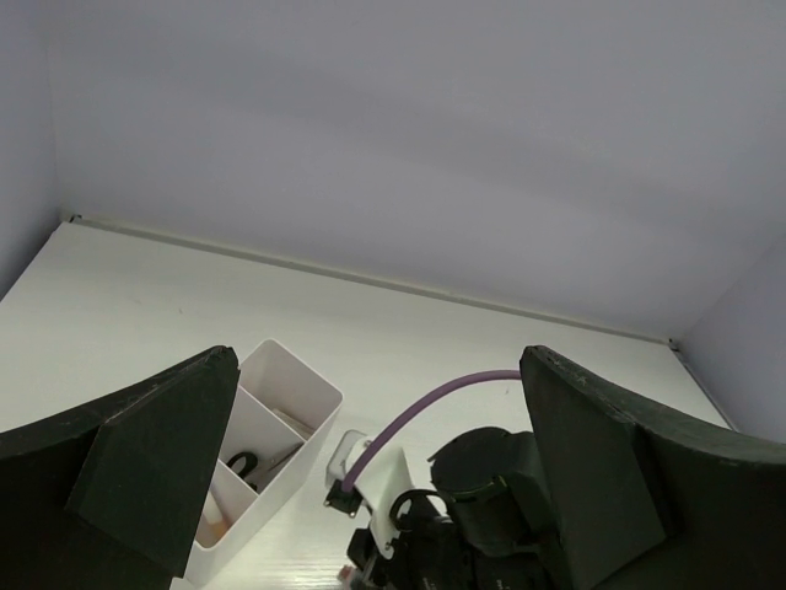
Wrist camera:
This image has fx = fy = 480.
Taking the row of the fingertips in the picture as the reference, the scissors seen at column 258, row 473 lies below it.
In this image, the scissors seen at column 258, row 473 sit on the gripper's left.
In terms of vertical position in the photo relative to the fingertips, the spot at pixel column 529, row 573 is further down.
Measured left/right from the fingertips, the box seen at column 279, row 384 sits 0.10 m to the left.
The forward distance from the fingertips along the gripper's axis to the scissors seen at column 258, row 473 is 0.07 m.
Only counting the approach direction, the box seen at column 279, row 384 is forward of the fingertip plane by 0.14 m.
